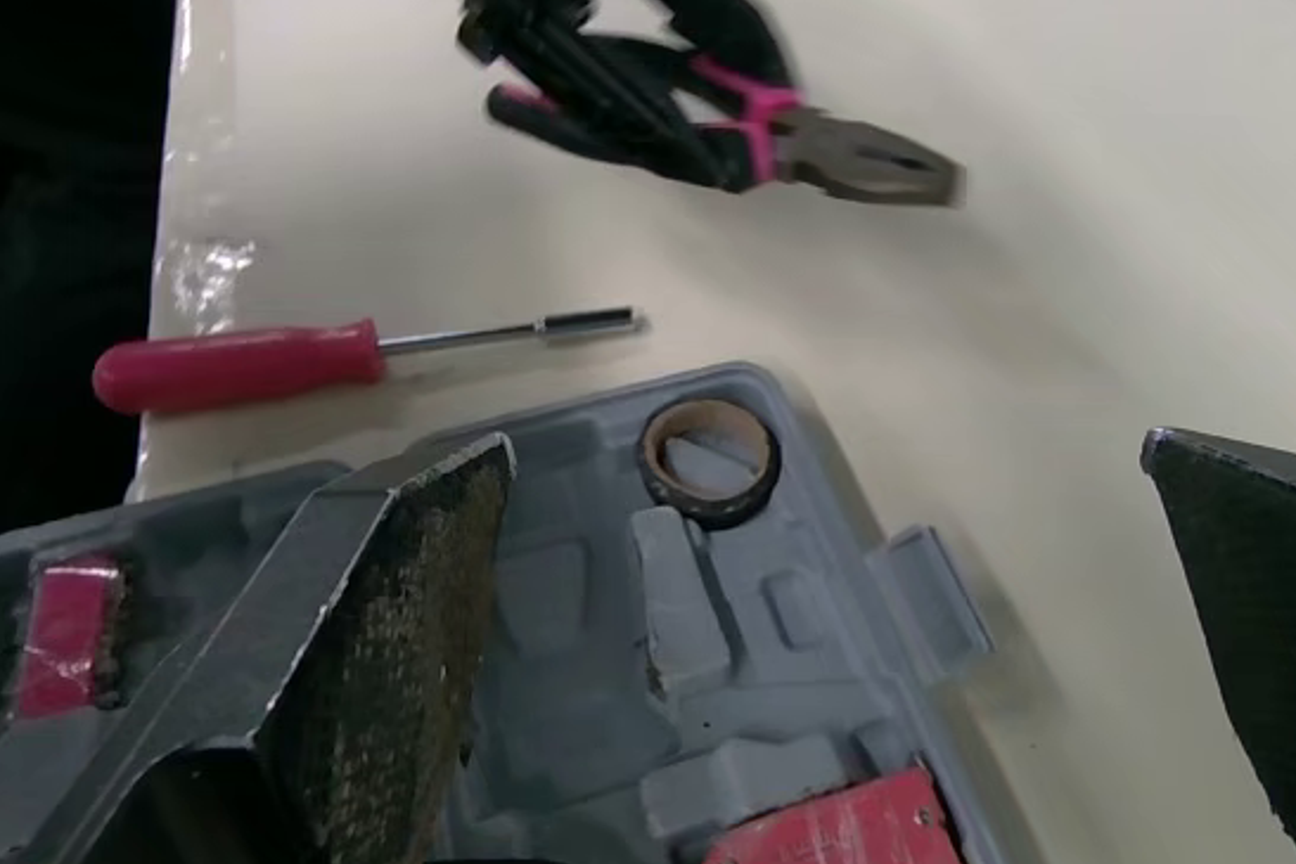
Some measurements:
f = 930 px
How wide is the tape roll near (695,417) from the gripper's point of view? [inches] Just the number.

1.7

